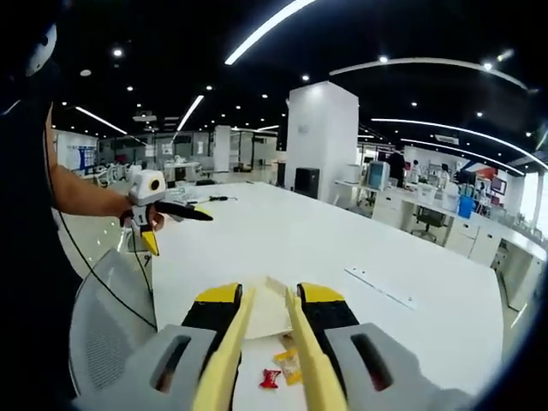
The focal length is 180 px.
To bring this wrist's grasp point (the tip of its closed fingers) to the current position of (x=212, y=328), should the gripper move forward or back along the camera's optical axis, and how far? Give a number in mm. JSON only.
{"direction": "back", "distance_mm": 67}

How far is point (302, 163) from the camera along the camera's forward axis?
3279mm

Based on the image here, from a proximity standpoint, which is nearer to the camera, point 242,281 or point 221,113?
point 242,281

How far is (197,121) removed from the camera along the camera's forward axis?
5476mm

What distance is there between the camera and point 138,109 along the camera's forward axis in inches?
144.28

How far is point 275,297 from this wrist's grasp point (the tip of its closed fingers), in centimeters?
34.9

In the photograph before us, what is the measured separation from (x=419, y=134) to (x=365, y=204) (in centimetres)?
412.2

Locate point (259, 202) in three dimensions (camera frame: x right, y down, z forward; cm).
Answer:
(-8.0, -3.1, 129.9)

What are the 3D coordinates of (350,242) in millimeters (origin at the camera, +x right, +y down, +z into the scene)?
(358, 161, 749)

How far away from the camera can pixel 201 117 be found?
17.632ft

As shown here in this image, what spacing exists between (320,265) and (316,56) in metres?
2.974

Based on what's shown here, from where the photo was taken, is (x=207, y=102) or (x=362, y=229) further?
(x=207, y=102)

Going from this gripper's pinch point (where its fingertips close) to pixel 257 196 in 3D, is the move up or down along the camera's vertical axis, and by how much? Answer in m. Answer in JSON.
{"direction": "up", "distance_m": 0.139}

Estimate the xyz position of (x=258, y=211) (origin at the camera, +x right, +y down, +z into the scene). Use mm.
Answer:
(-79, 26, 1114)

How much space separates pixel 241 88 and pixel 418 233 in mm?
4686

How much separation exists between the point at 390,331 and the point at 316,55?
315.7 centimetres

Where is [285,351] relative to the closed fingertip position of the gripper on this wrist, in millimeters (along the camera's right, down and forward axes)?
(18, 232, 147)

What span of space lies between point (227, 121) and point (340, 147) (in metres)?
4.094

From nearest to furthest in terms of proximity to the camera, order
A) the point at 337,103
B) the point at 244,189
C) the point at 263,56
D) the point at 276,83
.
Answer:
the point at 244,189 < the point at 263,56 < the point at 337,103 < the point at 276,83

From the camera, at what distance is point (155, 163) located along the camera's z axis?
17.988ft

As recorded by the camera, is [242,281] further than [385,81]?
No

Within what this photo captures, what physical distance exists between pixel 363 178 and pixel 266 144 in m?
3.565

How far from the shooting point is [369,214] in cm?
286.3

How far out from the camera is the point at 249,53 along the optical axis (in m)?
2.074

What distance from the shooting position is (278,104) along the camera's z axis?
14.923ft

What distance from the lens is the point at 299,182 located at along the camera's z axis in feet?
10.085

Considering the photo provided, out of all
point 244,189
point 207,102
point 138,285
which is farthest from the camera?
point 207,102
